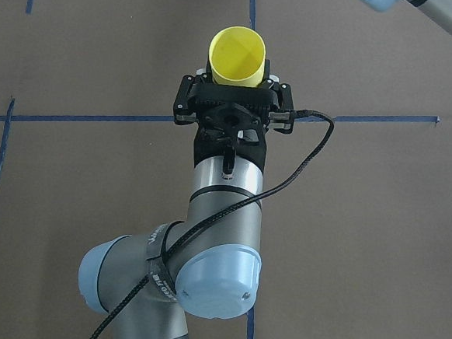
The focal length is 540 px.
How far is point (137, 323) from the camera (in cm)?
52.9
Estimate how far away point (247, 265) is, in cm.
49.7
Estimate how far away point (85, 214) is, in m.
0.833
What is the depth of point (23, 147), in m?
0.875
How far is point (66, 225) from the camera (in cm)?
82.8
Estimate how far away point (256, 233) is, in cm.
52.8
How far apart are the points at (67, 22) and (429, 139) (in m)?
0.659
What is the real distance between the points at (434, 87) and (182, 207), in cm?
47.0
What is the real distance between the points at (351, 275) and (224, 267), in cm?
36.6
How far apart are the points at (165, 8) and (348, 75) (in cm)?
35.0
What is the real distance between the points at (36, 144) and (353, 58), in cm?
54.9
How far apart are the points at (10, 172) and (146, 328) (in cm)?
46.7
